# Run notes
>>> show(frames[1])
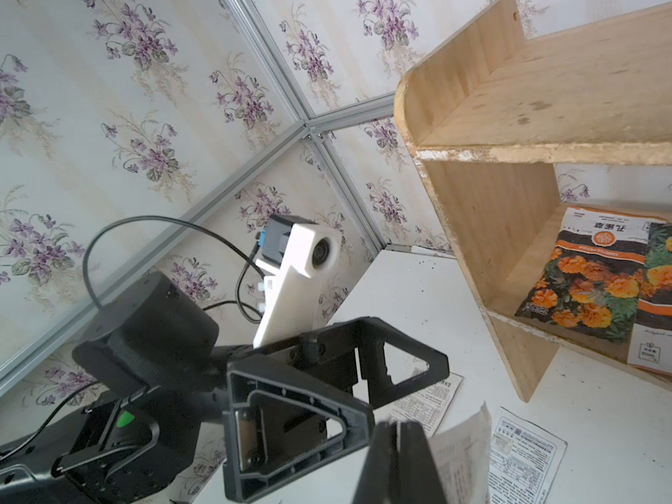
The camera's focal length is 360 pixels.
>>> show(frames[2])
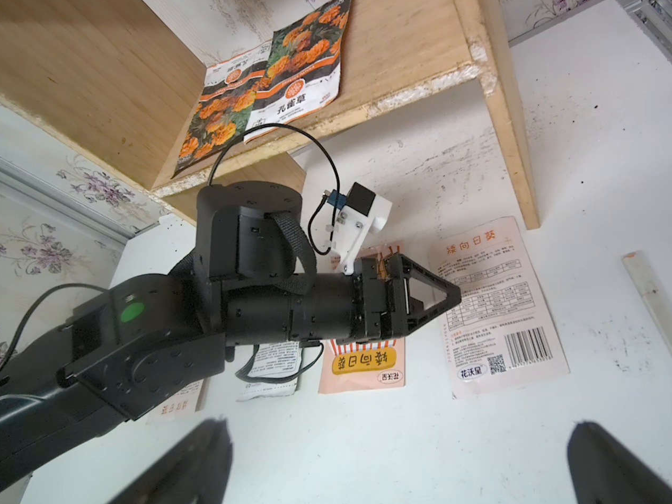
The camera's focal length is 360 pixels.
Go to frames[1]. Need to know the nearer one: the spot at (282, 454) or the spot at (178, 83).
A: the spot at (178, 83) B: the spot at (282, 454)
B
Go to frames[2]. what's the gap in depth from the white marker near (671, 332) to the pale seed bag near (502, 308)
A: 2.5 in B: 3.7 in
B
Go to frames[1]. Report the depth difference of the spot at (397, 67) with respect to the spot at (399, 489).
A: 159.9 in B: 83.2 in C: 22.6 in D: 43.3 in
C
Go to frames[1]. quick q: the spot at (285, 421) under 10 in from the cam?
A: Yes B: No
A
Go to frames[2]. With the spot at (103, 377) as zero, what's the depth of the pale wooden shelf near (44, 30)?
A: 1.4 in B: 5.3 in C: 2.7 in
B
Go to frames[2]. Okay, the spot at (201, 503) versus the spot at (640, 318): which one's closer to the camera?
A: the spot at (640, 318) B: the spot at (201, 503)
B
